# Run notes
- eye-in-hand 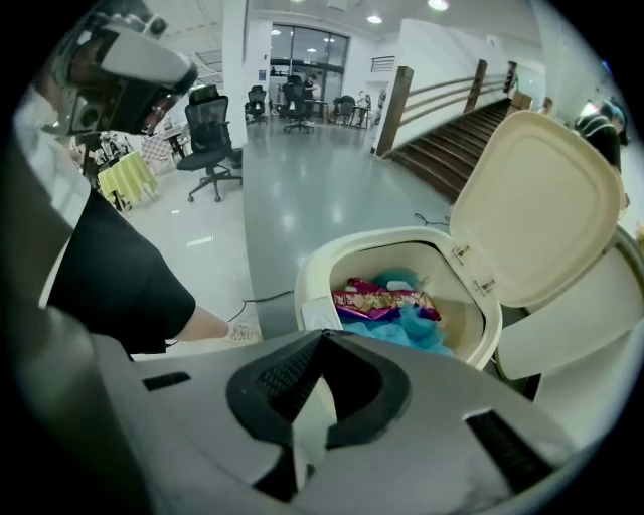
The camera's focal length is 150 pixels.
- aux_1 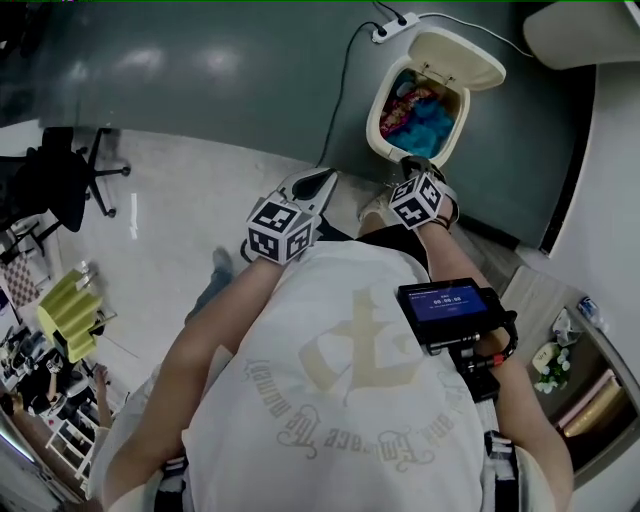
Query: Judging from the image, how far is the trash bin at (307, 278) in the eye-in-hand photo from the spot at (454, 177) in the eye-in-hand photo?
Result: About 89.2 in, straight-line.
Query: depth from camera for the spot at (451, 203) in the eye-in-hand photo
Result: It's 52.0 in away.
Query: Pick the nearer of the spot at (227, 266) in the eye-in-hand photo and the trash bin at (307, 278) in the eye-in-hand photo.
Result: Should be the trash bin at (307, 278) in the eye-in-hand photo.
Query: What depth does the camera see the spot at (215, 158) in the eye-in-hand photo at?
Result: 47.7 in or so.
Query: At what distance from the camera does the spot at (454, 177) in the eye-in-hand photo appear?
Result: It's roughly 54.9 in from the lens.
